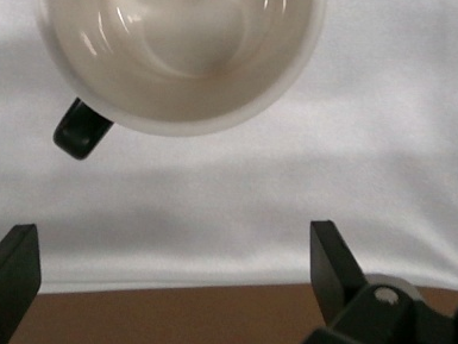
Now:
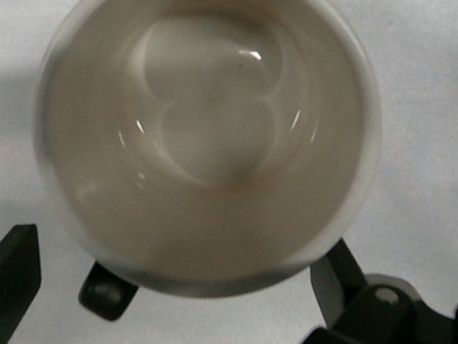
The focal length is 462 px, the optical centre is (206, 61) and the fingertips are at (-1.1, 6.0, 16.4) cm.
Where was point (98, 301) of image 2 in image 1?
[69, 142]
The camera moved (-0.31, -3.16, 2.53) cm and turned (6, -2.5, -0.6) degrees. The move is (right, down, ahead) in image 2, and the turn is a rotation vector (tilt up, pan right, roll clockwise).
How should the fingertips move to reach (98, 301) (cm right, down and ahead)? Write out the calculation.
Match in image 1: (69, 142)
Lens distortion: small
Corrected for the turn = (69, 142) rotated by (-6, 2.5, 0.6) degrees = (87, 190)
Parallax in y = 190 − 301 = -111 px
Pixels from centre = 190 − 61 = 129 px
Depth = (focal length × move down − pixels from centre × move ahead) / parallax = (462 × (-3.16) − 129 × 2.53) / (-111) = (-1459.92 − 326.37) / (-111) = -1786.29 / (-111) = 16.1 cm
Right of the camera = (x − centre x) × depth / focal length = (98 − 206) × 16.1 / 462 = -3.8 cm
Down from the camera = (y − centre y) × depth / focal length = (301 − 61) × 16.1 / 462 = 8.4 cm
Offset = (right, down, depth) − fingertips = (-3.8, 8.4, 16.1) − (-1.1, 6.0, 16.4) = (-2.7, 2.4, -0.3) cm
Would closing now pinch that exact spot? no
